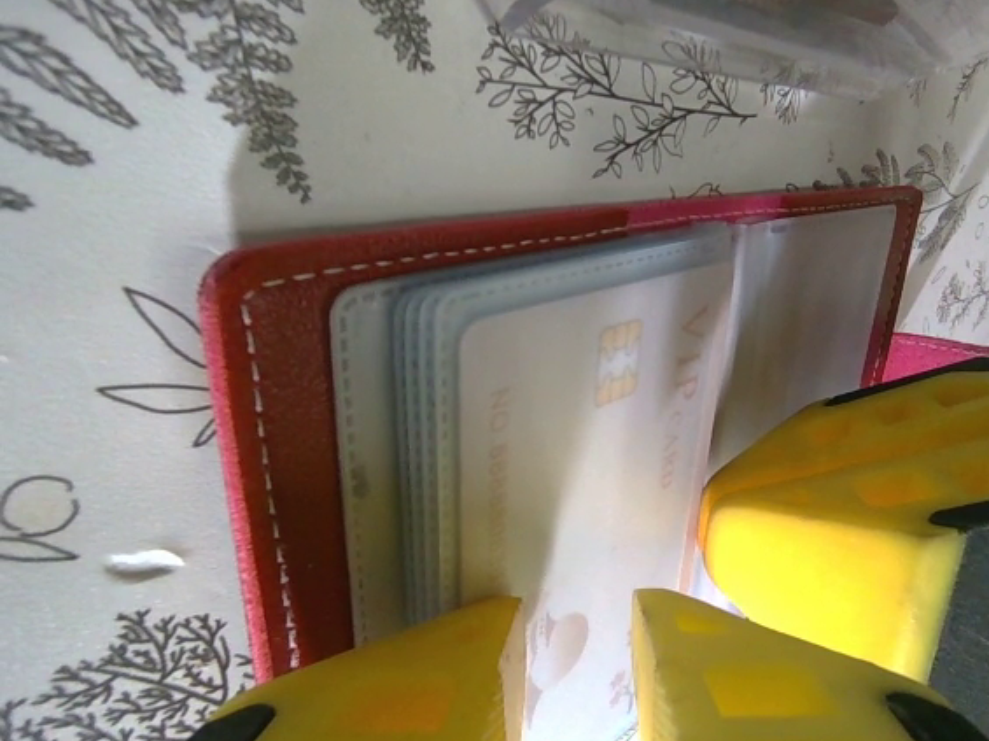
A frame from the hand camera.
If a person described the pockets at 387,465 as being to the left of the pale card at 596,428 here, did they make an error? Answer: no
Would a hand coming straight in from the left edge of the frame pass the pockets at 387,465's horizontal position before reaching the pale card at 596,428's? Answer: yes
